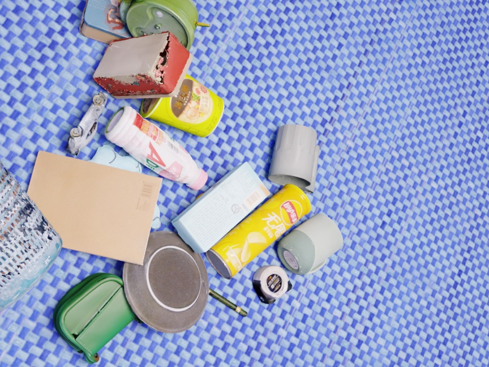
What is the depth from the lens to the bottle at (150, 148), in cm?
91.3
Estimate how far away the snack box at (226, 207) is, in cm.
92.7
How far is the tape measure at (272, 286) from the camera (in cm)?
99.3
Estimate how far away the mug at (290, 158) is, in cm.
102.2
